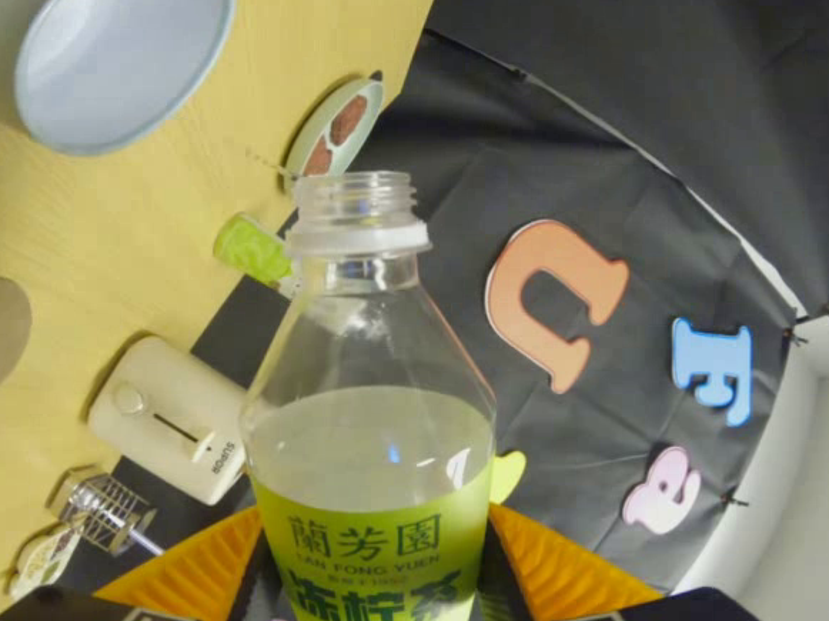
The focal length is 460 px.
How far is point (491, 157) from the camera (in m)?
0.806
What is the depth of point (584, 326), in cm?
83.7
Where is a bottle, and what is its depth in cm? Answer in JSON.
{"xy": [367, 404], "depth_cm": 9.7}
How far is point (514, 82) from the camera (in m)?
0.825
